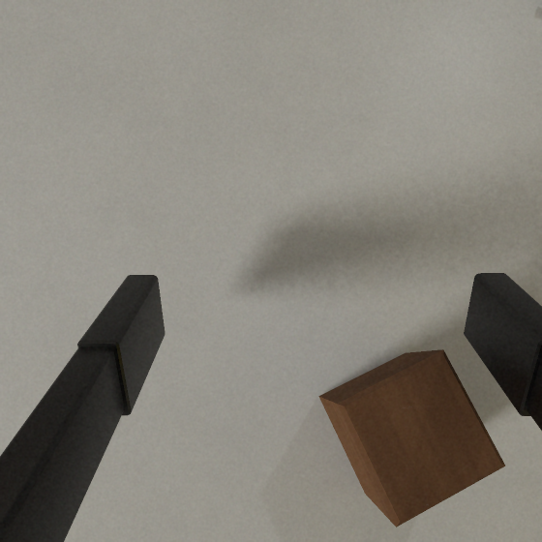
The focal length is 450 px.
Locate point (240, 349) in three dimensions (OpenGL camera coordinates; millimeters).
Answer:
(-11, -29, -161)

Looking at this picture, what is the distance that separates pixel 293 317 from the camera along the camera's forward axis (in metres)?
0.165

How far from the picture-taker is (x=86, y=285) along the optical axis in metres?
0.163

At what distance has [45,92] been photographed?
179 millimetres

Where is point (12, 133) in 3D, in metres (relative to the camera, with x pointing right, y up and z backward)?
(-0.101, 0.054, -0.174)

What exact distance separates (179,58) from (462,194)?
0.128 metres

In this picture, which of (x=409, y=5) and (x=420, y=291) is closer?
(x=420, y=291)

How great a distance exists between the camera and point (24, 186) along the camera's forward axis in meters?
0.170

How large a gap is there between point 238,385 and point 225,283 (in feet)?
0.123

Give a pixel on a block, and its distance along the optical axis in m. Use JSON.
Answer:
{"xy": [411, 434], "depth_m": 0.124}

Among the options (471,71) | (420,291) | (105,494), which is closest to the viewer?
(105,494)

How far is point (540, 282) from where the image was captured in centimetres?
17.2

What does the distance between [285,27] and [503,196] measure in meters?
0.115

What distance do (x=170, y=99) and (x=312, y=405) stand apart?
0.132m

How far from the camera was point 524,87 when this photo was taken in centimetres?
19.0

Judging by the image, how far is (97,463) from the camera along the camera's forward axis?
0.299 feet

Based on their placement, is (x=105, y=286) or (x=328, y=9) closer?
(x=105, y=286)

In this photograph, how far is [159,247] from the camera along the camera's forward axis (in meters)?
0.168
